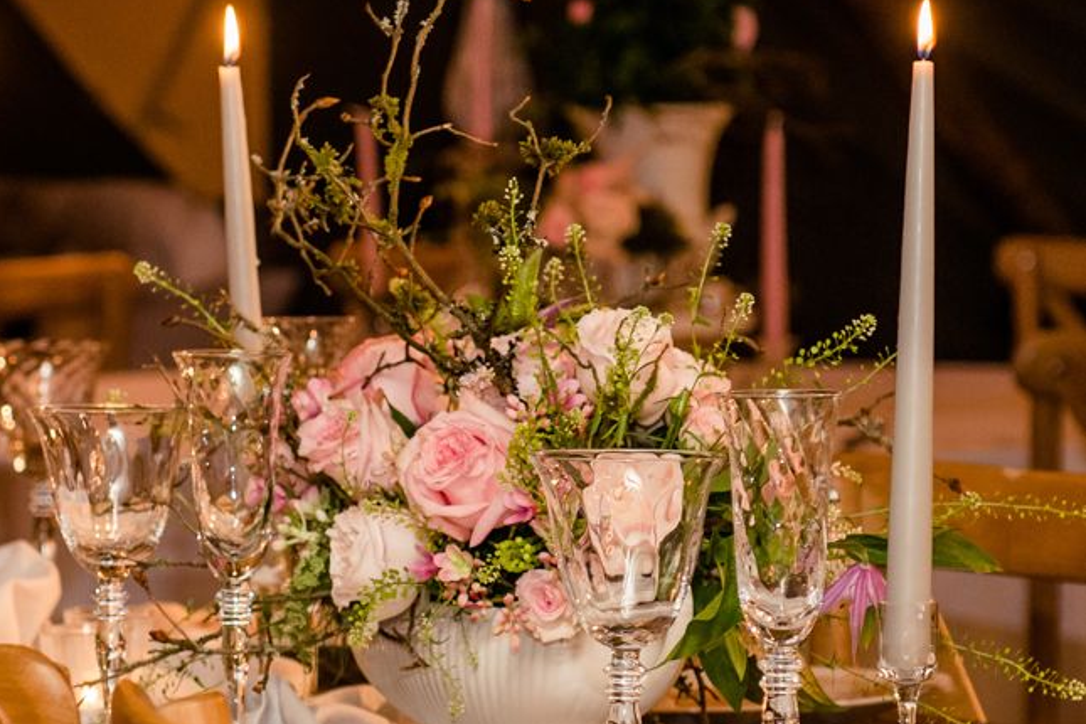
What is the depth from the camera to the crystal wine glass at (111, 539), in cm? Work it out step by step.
Opposite edges: (42, 407), (106, 705)
Physical span parallel to the image plane ≈ 15.5 cm
Span in the image = √((106 - 42)² + (705 - 407)²) = 305 px
Focal length ≈ 4580 px
Distance = focal length · physical span / span in the image = 4580 · 15.5 / 305 = 232.8 cm
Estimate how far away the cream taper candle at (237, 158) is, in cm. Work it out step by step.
Opposite edges: (226, 6), (252, 350)
Physical span parallel to the image plane ≈ 18.4 cm
Span in the image = √((252 - 226)² + (350 - 6)²) = 345 px
Distance = focal length · physical span / span in the image = 4580 · 18.4 / 345 = 244.3 cm
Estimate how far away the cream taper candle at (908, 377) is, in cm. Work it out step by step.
Opposite edges: (917, 22), (904, 677)
Physical span parallel to the image plane ≈ 31.6 cm
Span in the image = √((917 - 904)² + (677 - 22)²) = 655 px
Distance = focal length · physical span / span in the image = 4580 · 31.6 / 655 = 221.0 cm
